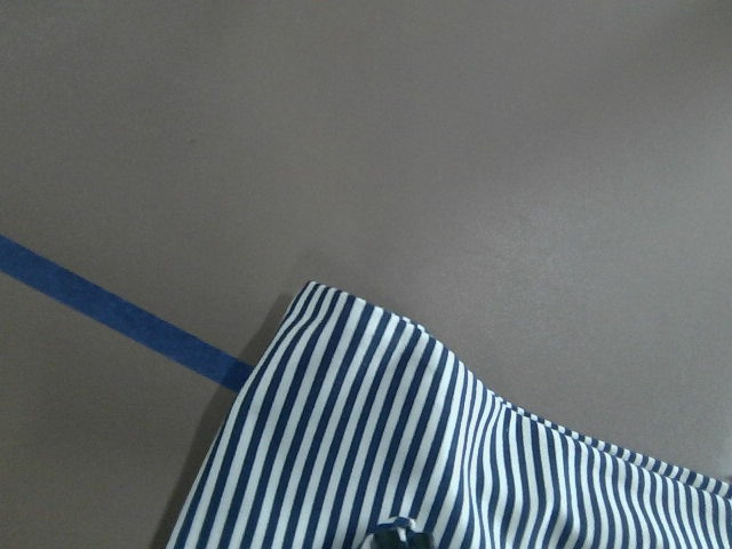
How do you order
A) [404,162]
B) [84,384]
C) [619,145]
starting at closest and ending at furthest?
[84,384], [404,162], [619,145]

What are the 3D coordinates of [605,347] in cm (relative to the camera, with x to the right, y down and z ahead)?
(10.1, 2.9, 22.5)

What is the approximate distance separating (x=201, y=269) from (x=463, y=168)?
0.114m

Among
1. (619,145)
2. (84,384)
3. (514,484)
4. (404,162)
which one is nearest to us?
(84,384)

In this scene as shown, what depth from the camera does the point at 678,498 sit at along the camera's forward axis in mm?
215

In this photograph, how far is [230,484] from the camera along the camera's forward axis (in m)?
0.167

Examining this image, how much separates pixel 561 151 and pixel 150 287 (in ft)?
0.599

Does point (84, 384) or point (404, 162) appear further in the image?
point (404, 162)

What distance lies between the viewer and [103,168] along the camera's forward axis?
0.184 m

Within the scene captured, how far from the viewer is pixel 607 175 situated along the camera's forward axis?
0.805 feet

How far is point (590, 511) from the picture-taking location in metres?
0.197

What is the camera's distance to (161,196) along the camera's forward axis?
0.188 metres

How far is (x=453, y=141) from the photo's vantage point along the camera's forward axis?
8.90 inches

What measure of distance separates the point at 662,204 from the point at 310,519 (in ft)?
0.689

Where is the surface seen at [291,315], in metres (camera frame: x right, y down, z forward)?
(-0.026, 0.013, 0.184)

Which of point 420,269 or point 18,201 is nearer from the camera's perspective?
point 18,201

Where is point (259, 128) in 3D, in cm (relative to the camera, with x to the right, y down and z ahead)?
(-4.1, -5.7, 20.3)

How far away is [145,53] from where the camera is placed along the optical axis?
19.7 cm

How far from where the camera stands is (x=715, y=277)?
0.250 metres

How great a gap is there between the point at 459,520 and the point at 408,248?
0.324ft

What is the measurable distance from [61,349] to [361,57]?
158 mm

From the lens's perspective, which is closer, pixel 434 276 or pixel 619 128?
pixel 434 276

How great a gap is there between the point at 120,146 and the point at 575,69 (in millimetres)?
205
